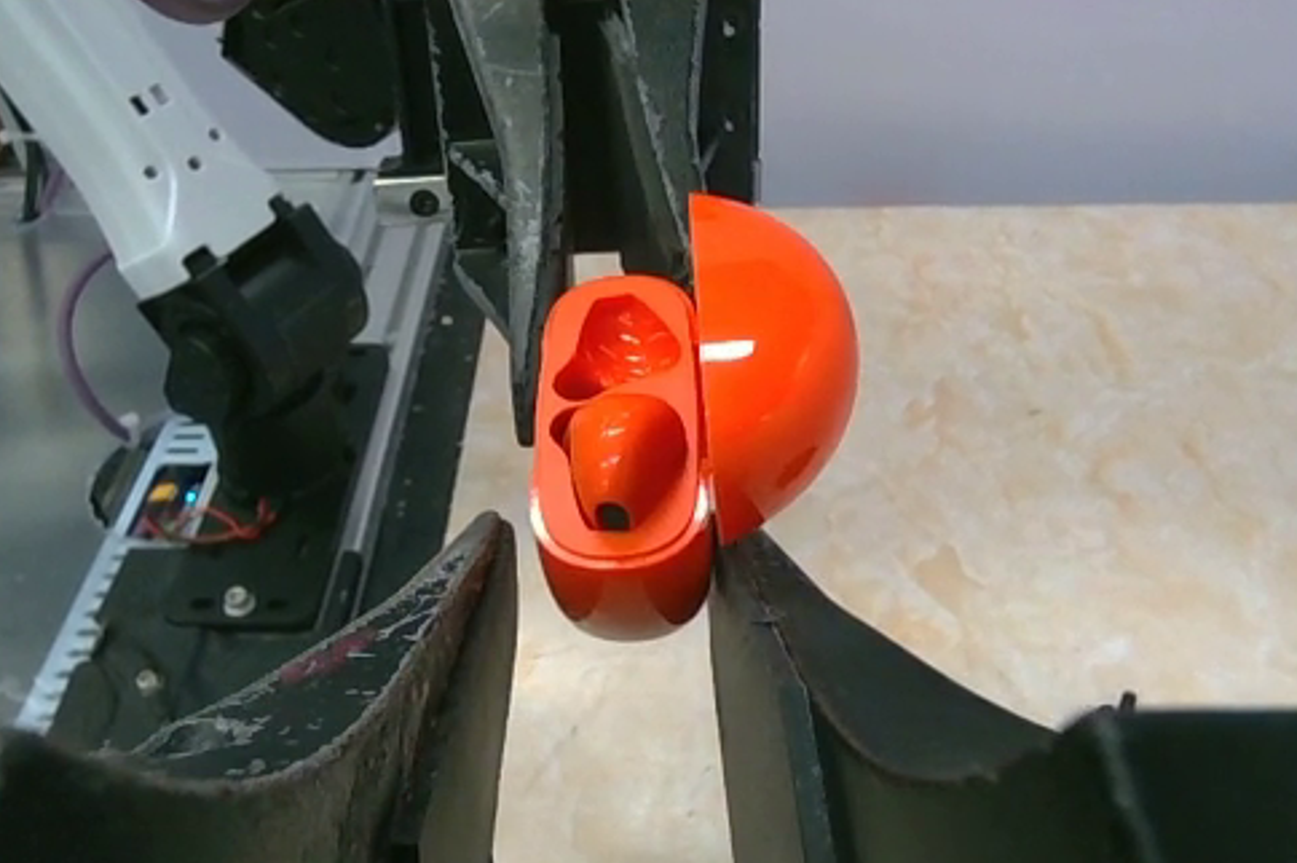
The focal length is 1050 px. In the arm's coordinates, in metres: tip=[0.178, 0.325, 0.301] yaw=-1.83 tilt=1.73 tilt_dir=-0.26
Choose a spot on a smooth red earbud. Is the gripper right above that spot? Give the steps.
Smooth red earbud: at (609, 459)
Going straight down, the gripper lands: below the picture
Offset right in the picture ≈ -0.002 m
Offset up in the picture ≈ -0.013 m, after correcting for the viewing angle (in raw pixels, the point is above the landing spot)
Picture right, in the arm's axes = (cos(yaw), sin(yaw)) = (cos(-1.83), sin(-1.83)) = (-0.256, -0.967)
Picture up, in the arm's axes = (-sin(yaw), cos(yaw)) = (0.967, -0.256)
Move = offset right * picture right + offset up * picture up = -0.002 * (-0.256, -0.967) + (-0.013) * (0.967, -0.256) = (-0.012, 0.005) m
Goal = tip + move = (0.178, 0.325) + (-0.012, 0.005) = (0.166, 0.330) m
Distance to move = sqrt((-0.012)^2 + 0.005^2) = 0.013 m
Lined up (within 0.02 m)? 0.013 < 0.02, so yes
